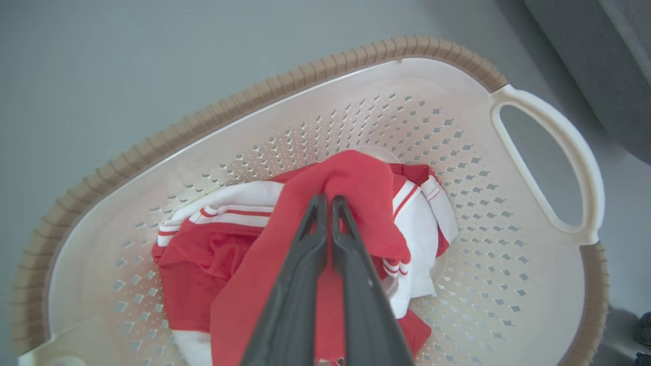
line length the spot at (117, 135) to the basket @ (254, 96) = 20.8 cm
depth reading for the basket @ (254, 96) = 14.3 cm
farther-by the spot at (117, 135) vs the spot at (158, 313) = 8.1 cm
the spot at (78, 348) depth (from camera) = 11.2 cm
